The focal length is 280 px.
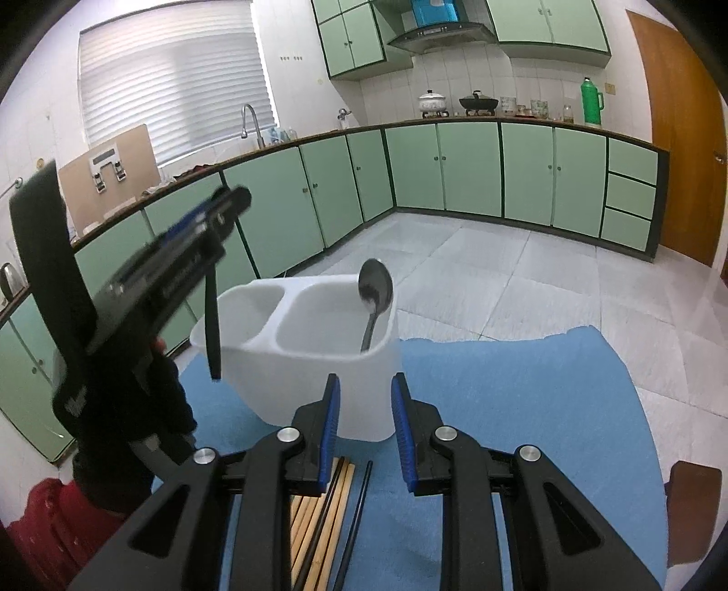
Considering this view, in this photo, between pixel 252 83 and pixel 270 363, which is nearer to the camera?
pixel 270 363

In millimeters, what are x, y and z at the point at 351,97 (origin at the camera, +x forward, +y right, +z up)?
(2161, -114, 2081)

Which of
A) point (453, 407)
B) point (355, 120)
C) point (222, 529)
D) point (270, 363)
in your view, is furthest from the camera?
point (355, 120)

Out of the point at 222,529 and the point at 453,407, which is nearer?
the point at 222,529

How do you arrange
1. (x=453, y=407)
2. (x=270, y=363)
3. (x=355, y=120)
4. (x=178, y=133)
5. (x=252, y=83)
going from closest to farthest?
(x=270, y=363), (x=453, y=407), (x=178, y=133), (x=252, y=83), (x=355, y=120)

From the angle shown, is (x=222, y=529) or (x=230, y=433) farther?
(x=230, y=433)

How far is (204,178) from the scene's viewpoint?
1.075 m

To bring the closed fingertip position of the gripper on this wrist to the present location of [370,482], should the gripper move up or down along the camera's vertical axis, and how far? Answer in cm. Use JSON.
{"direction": "down", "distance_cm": 9.8}

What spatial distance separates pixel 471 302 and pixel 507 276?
0.296 meters

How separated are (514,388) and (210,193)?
4.618 ft

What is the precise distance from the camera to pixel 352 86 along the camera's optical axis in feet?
6.963

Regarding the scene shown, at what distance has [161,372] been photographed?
0.123m

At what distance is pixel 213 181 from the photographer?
1113 millimetres

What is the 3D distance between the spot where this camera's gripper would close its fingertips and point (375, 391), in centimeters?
4.2

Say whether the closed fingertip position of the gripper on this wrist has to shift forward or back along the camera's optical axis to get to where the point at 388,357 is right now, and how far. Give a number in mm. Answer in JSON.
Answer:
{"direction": "forward", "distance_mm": 29}

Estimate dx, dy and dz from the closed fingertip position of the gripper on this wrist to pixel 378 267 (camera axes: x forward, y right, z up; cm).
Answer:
(4.7, 0.8, 6.3)

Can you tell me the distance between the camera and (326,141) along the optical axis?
1.533 m

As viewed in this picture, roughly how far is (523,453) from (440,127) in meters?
2.094

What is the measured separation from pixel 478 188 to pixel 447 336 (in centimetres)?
129.9

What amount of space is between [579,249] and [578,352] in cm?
162.2

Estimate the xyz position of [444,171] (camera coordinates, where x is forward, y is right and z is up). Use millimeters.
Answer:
(1813, 595, 1019)

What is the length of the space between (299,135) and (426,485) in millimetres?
2415

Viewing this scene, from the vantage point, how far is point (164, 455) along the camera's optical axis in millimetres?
119

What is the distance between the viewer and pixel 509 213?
1.682 metres

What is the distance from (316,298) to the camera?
20.2 centimetres

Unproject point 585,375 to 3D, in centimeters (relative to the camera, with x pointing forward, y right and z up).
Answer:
(21.6, 22.9, -6.7)

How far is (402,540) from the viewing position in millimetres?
146
